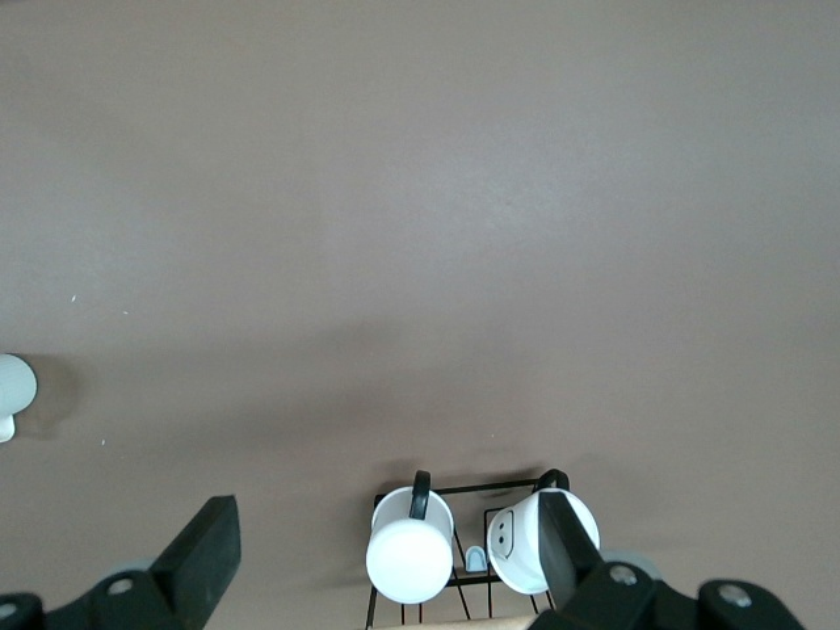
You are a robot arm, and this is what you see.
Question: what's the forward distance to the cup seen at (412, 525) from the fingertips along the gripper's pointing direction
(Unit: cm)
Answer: 32.0

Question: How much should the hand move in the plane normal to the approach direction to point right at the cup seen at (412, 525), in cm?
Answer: 0.3 right, 18.6 down

